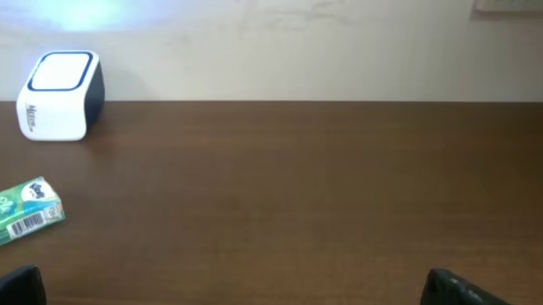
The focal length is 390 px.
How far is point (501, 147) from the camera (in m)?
0.490
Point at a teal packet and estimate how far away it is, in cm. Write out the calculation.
Pixel: (22, 210)
Opposite edges: (4, 191), (22, 236)
Apparent size = sqrt((22 - 4)**2 + (236 - 191)**2) = 48 px
Actual size ~ 4.6 cm
Depth = focal length * actual size / apparent size = 390 * 4.6 / 48 = 37.4 cm
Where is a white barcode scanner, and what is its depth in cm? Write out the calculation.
Pixel: (61, 99)
Opposite edges: (19, 95), (104, 95)
Apparent size = 104 - 19 = 85 px
Actual size ~ 11.3 cm
Depth = focal length * actual size / apparent size = 390 * 11.3 / 85 = 51.8 cm
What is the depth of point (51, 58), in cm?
55.1
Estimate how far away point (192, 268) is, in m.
0.320
